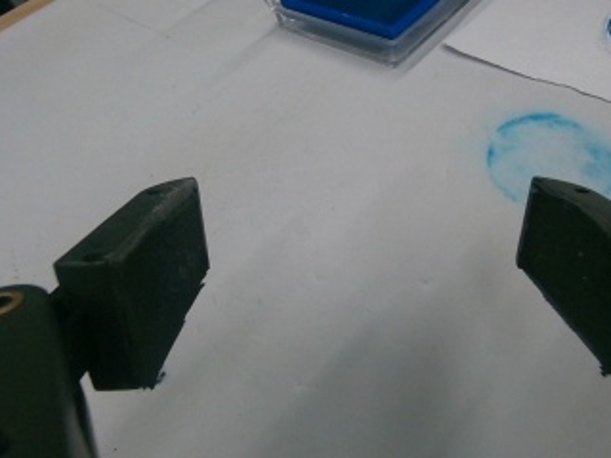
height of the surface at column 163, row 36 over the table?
approximately 0.0 centimetres
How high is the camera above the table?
approximately 12.4 centimetres
